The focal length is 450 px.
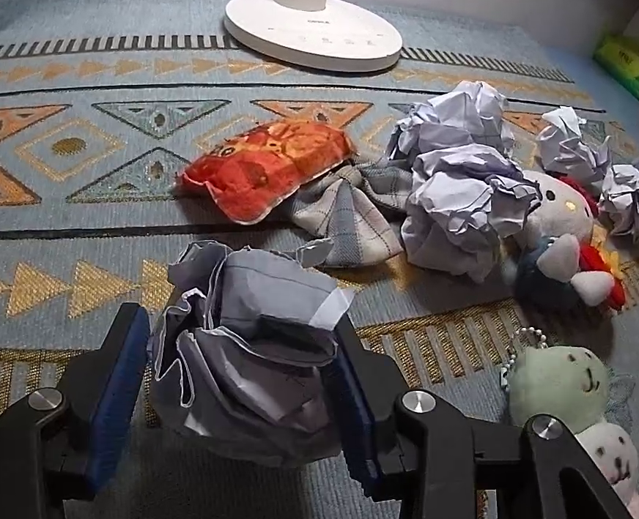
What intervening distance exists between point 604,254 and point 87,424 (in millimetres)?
222

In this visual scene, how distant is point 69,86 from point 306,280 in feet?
0.752

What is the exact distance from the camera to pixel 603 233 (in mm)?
257

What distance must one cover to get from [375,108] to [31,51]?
0.845 ft

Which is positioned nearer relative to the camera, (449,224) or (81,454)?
(81,454)

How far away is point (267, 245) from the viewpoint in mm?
190

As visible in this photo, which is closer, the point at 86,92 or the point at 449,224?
the point at 449,224

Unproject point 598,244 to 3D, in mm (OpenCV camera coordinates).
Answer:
(174, -3, 240)

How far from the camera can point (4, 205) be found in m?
0.166

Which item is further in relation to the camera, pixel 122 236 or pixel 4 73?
pixel 4 73

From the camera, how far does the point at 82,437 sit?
0.068 metres

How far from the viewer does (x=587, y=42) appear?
559 mm

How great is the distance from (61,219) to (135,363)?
110mm

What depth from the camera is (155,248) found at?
174 millimetres

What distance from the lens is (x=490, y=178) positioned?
6.90 inches

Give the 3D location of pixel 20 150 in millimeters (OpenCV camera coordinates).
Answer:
(-153, -54, 190)

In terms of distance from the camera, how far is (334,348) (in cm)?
10.0

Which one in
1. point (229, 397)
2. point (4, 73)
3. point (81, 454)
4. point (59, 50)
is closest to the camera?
point (81, 454)

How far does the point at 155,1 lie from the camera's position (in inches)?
13.76

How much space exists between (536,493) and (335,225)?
5.61 inches

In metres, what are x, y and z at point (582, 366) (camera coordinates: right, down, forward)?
(0.099, 0.042, 0.143)

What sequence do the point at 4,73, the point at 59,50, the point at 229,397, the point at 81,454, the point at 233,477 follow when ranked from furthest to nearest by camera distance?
1. the point at 59,50
2. the point at 4,73
3. the point at 233,477
4. the point at 229,397
5. the point at 81,454

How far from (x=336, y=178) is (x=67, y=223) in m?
0.122
